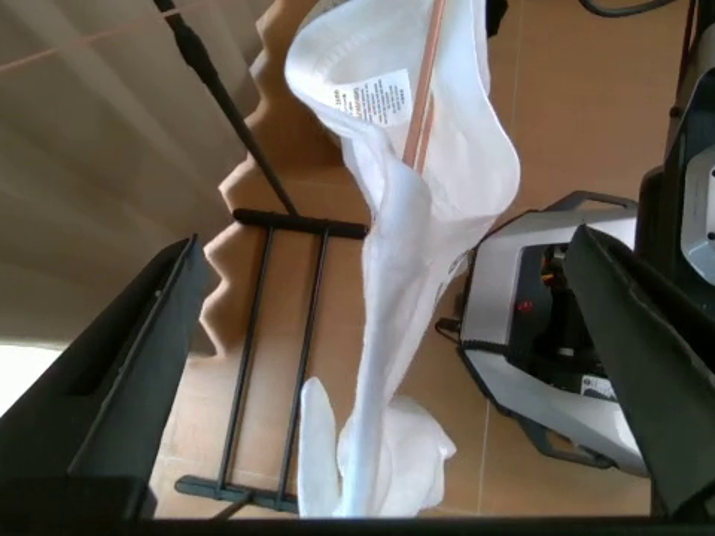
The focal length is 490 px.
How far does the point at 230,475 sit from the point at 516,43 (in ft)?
5.038

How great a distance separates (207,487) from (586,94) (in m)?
1.550

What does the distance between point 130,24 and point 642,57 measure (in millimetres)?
1404

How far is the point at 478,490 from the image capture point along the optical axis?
1200 mm

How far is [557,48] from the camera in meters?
1.489

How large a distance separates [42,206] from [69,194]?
64 millimetres

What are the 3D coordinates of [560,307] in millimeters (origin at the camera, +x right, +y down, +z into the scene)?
(458, 89, 1089)

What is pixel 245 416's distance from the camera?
1311 mm

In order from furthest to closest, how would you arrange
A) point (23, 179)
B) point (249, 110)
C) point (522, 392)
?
1. point (249, 110)
2. point (522, 392)
3. point (23, 179)

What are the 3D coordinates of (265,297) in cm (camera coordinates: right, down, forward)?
(-26.3, 8.3, 138.1)

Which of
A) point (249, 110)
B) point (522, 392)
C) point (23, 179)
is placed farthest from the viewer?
point (249, 110)

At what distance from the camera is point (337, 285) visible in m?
1.357

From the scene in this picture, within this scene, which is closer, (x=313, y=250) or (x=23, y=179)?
(x=23, y=179)

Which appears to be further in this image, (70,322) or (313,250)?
(313,250)

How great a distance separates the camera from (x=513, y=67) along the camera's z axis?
1.500 m

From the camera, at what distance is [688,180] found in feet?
1.510

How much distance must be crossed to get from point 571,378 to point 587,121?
79.3cm

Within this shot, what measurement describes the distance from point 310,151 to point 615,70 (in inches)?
37.26

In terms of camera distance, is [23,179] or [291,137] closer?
[23,179]

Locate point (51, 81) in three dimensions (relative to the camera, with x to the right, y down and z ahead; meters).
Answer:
(-0.452, -0.276, 0.700)

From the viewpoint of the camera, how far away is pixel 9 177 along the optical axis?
0.646m

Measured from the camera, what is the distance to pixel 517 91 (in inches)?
58.28

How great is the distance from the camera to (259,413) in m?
1.307
